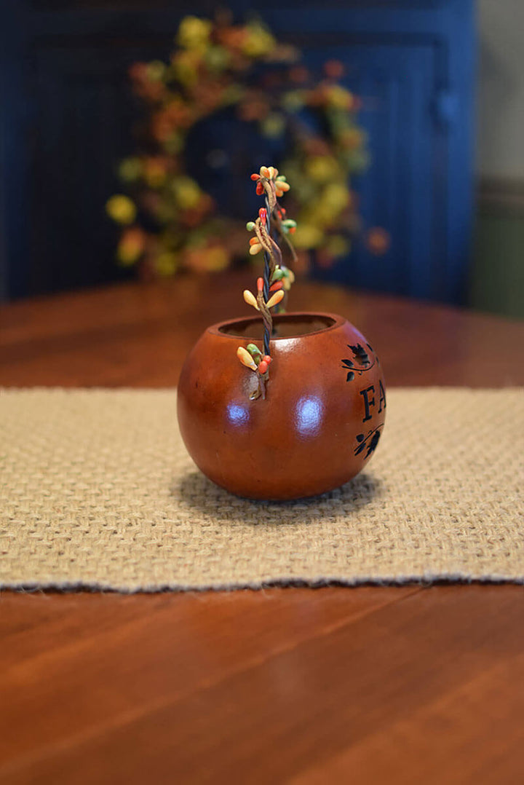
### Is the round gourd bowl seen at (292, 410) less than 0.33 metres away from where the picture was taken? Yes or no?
No

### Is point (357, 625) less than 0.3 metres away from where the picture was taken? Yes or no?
No

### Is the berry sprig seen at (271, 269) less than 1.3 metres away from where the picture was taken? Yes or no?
Yes

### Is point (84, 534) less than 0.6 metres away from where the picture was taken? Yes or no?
No

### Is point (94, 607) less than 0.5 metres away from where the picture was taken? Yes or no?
No

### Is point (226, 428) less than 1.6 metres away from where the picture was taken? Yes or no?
Yes

